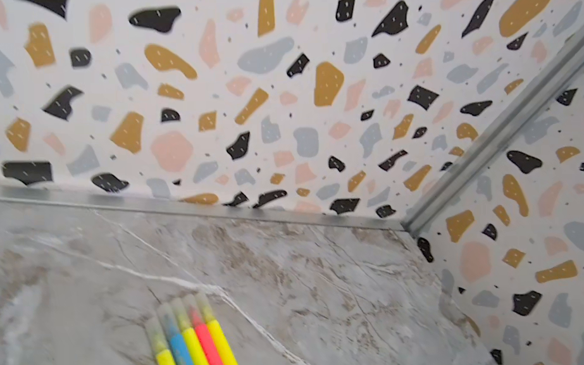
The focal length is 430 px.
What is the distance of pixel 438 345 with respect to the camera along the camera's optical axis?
627 mm

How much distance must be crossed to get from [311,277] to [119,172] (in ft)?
0.94

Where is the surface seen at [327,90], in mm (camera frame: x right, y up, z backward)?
(37, 105, -584)

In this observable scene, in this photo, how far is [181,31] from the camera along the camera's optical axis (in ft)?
1.46

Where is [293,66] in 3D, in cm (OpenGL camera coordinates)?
(-0.5, 12.4, -53.8)

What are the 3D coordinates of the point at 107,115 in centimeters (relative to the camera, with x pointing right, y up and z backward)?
(-21.0, 7.2, -46.4)

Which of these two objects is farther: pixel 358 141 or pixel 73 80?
pixel 358 141

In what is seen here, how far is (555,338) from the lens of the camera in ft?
2.26

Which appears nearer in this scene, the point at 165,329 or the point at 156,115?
the point at 165,329

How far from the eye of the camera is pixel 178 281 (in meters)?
0.46

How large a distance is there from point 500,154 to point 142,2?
1.988 feet

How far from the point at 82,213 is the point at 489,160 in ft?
2.10

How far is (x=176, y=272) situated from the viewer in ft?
1.55

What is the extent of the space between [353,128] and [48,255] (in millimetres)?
439

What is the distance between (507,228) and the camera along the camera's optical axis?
75.8 centimetres

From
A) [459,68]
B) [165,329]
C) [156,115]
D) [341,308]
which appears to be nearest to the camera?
[165,329]

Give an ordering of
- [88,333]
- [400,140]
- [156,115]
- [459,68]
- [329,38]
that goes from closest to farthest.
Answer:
[88,333] → [156,115] → [329,38] → [459,68] → [400,140]

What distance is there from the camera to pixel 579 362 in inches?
26.15

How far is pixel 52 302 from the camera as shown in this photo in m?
0.36

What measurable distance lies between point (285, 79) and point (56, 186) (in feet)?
1.01

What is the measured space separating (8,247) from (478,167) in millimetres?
710

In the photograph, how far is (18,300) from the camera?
1.137 feet

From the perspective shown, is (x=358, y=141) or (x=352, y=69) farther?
(x=358, y=141)
